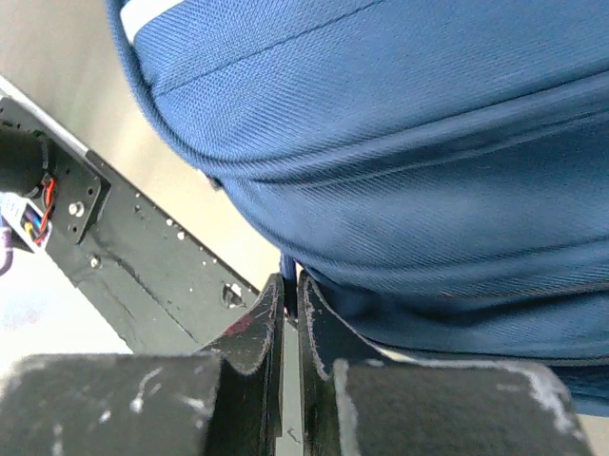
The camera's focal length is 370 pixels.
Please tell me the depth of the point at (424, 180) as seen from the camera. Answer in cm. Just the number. 9.7
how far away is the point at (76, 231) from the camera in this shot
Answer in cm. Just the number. 34.6
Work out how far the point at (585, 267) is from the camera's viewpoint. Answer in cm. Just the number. 10.1
